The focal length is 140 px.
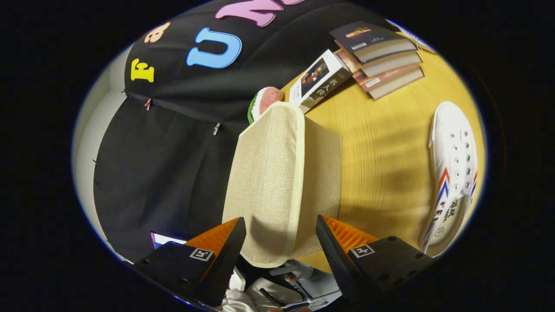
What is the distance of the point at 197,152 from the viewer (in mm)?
964

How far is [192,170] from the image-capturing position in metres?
0.917

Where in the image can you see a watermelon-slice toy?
(265,102)

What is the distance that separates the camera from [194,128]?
38.42 inches

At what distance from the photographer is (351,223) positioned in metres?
0.235

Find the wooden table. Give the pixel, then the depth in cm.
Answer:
[386,143], 21.8 cm

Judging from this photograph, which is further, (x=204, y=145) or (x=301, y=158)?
(x=204, y=145)

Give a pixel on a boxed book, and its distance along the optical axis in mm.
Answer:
(319, 80), 328 mm

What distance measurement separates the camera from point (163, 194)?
2.444ft

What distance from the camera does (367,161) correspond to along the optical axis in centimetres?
24.8

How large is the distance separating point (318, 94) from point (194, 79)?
0.879 metres

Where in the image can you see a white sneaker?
(453, 173)

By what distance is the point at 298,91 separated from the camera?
1.473 ft

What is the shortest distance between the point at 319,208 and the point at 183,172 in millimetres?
1030

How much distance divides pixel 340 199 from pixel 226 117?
1087mm

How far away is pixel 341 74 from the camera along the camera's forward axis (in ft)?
0.880

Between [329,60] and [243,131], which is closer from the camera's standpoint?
[329,60]

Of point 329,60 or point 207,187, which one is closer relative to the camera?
point 329,60

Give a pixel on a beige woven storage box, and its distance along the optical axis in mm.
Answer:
(323,173), 238 mm

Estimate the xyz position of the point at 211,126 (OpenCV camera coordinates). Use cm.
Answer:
(-58.6, -33.7, 105.9)

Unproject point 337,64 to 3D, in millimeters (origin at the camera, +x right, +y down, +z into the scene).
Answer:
(142, -284, 259)

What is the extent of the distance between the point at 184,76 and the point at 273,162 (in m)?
1.045
